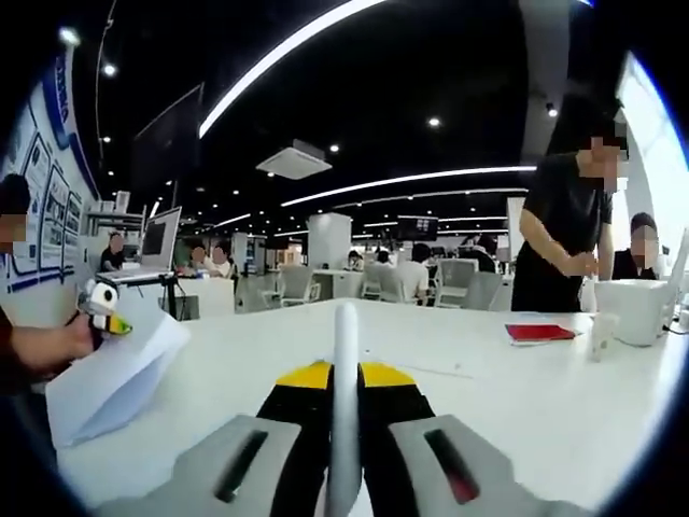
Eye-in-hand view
**Between point [492, 388] and point [280, 172], how far is it? (Unit: m) Tell me briefly.**
My estimate is 3.85 meters.

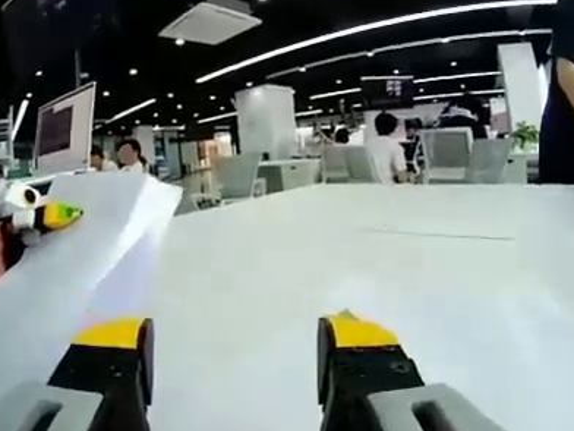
**Between point [160, 229] and point [92, 355], how far is it? (Unit: m) Tell me briefly.**
My estimate is 0.22 meters.

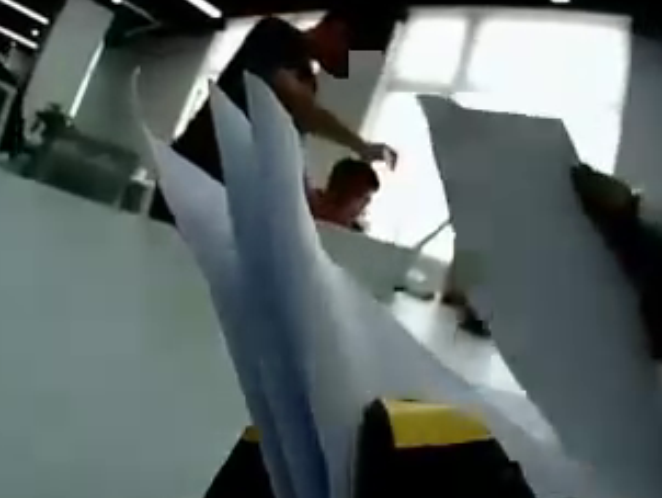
**Between point [33, 277] and point [167, 398], how far is it? (Unit: m) Tell me briefly.**
My estimate is 0.19 meters.

